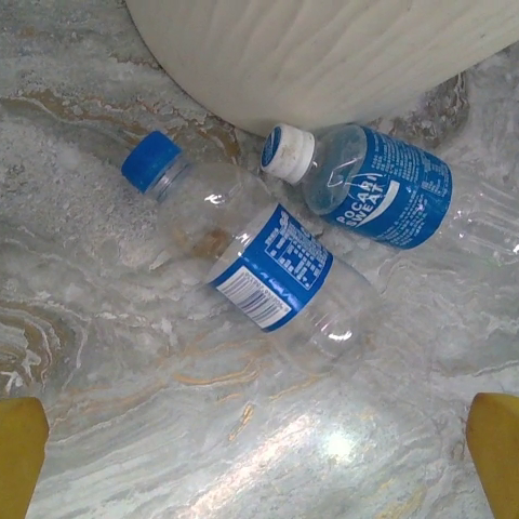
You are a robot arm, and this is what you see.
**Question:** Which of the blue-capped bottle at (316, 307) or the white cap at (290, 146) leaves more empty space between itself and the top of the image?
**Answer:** the blue-capped bottle

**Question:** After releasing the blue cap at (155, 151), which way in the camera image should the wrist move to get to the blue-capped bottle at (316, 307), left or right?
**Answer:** right

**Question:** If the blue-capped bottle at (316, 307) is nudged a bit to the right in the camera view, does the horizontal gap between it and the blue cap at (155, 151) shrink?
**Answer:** no

